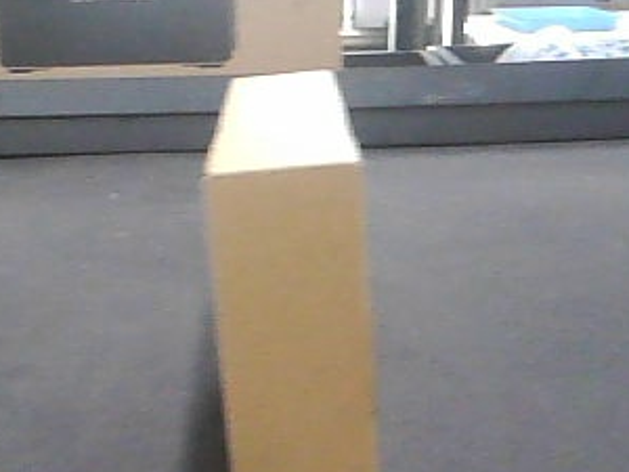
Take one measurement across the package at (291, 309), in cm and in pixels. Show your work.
True span ≈ 5.0 cm
Opposite edges: (214, 315), (369, 305)
Apparent span = sqrt((369 - 214)^2 + (315 - 305)^2) = 155 px
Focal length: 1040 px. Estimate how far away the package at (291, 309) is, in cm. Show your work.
Depth = focal length * true span / apparent span = 1040 * 5.0 / 155 = 33.5 cm
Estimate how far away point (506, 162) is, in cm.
95.5
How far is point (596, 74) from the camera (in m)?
1.013
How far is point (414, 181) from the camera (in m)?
0.908
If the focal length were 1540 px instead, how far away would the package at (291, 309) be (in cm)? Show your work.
Depth = focal length * true span / apparent span = 1540 * 5.0 / 155 = 49.7 cm
